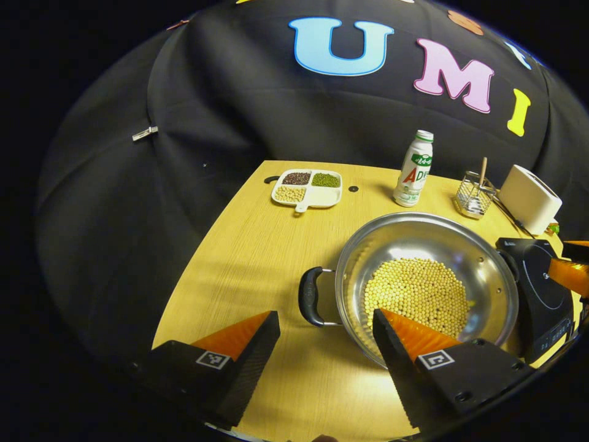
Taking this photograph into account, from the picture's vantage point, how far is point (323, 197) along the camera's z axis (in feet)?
1.445

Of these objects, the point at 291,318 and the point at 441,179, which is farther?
the point at 441,179

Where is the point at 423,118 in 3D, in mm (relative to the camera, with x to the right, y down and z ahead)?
(440, -427, 500)

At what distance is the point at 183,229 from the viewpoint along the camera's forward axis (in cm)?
68.8

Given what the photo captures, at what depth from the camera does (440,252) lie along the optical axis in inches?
10.86

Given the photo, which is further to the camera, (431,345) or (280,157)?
(280,157)

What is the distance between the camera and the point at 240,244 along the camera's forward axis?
0.356 m

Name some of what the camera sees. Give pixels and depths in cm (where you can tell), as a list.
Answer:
- desk (251, 245): 35.1 cm
- cooktop (535, 288)

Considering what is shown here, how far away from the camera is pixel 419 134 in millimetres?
312

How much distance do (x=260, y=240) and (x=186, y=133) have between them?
58.3 cm

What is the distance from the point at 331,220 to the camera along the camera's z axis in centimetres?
40.0

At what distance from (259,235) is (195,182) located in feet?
1.661

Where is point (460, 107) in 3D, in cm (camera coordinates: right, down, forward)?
(58.6, -50.0, 40.4)

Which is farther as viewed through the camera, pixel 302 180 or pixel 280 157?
pixel 280 157

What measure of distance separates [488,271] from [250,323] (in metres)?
0.357

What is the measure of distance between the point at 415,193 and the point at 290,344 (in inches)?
16.88

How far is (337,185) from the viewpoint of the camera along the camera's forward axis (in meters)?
0.482

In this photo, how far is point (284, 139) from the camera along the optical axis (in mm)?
627
